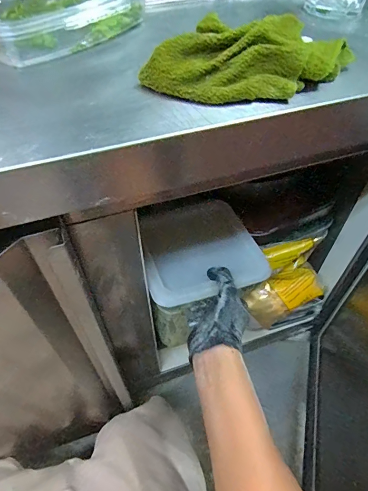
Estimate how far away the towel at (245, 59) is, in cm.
27.3
